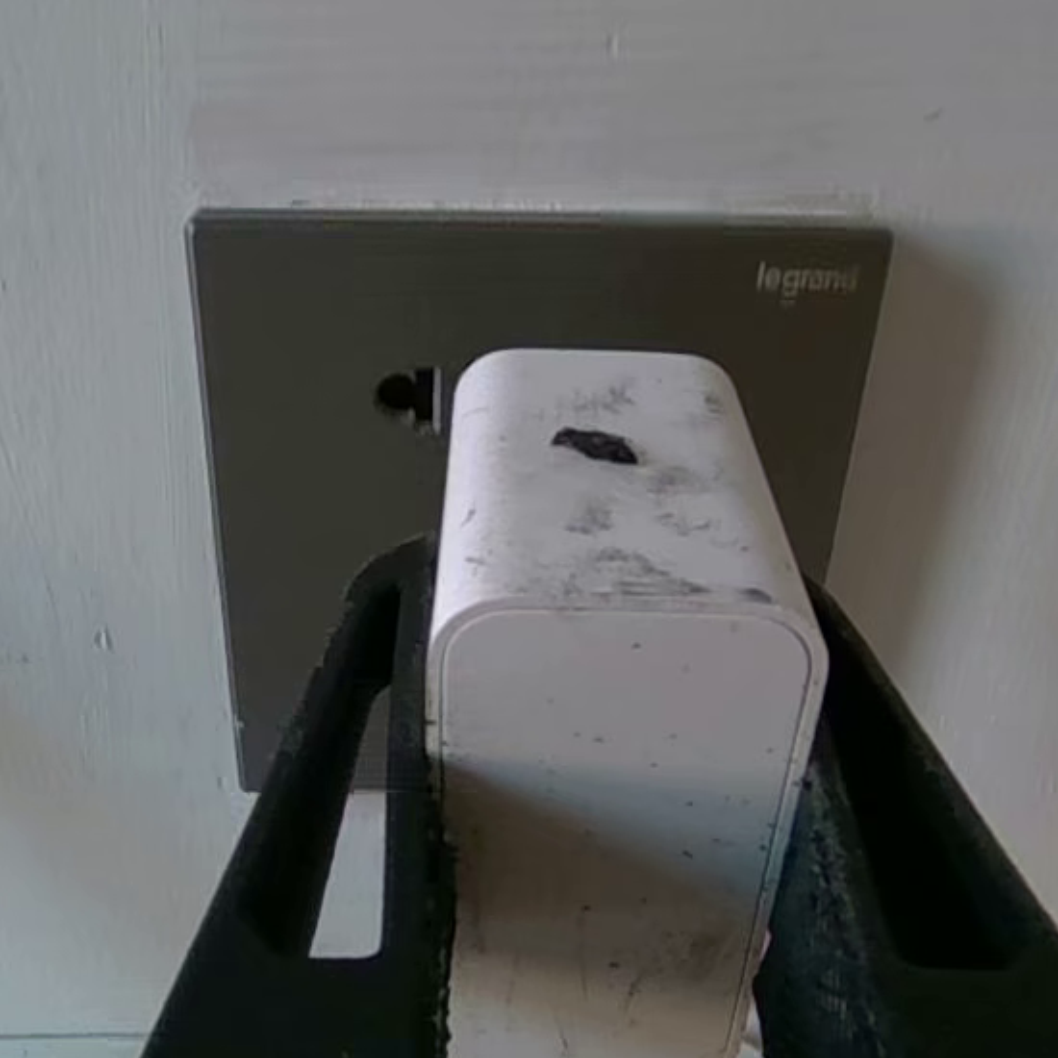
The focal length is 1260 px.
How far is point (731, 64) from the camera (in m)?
0.15
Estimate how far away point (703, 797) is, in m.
0.10
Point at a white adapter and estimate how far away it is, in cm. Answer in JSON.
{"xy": [626, 654], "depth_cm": 9.2}
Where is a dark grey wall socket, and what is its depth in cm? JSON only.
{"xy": [352, 302], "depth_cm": 16.0}
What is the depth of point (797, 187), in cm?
16.3
